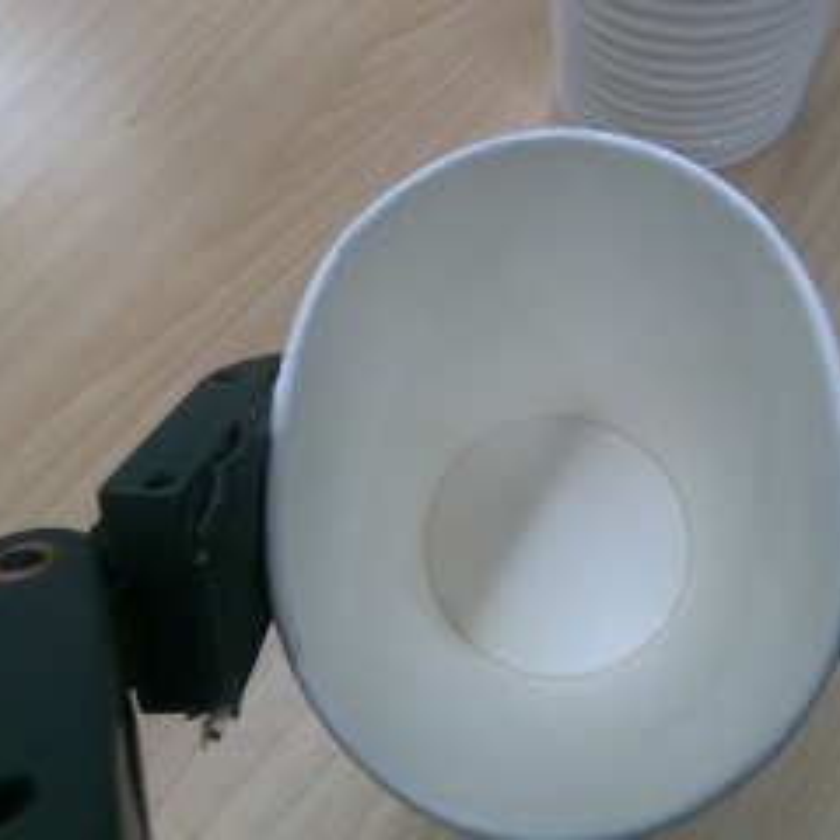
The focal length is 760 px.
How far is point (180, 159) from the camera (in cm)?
23.8
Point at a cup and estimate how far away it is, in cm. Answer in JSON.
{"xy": [680, 71], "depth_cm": 18.0}
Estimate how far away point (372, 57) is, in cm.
24.4
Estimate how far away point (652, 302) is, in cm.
10.2
